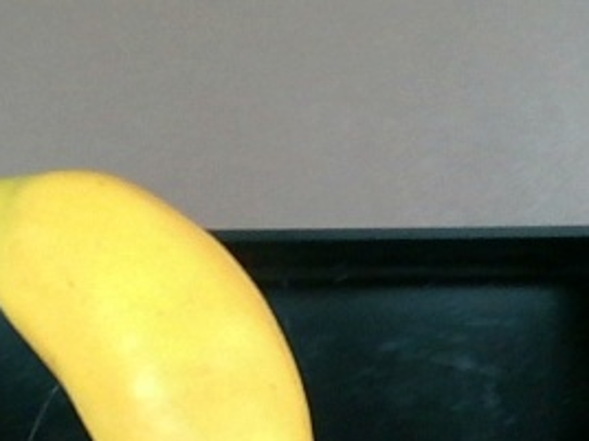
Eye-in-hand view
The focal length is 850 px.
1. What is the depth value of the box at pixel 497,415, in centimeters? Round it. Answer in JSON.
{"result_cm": 37}
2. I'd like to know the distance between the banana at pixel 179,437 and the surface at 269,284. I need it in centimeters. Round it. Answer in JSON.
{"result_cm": 23}
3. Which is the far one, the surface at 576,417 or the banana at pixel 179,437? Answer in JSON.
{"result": "surface at 576,417"}
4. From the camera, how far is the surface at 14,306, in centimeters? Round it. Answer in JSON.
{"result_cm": 15}
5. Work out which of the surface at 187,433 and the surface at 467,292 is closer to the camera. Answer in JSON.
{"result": "surface at 187,433"}
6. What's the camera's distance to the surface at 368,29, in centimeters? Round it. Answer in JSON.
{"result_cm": 39}
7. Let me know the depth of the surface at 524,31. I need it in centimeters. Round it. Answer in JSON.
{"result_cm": 39}
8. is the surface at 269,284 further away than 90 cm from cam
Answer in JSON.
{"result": false}
